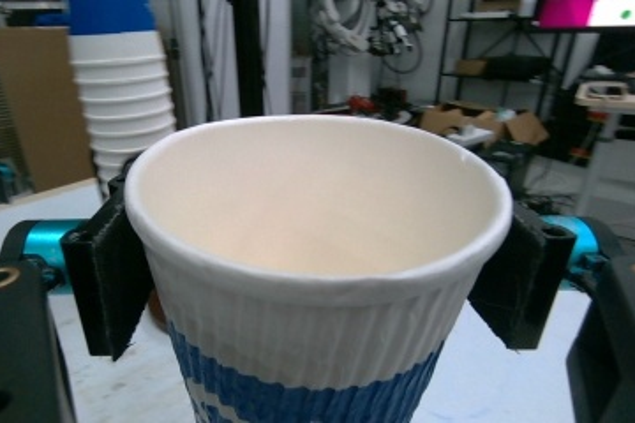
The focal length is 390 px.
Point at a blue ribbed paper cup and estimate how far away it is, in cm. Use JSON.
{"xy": [321, 222], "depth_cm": 11.6}
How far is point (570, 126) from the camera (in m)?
2.275
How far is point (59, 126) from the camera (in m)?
1.744
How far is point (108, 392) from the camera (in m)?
0.267
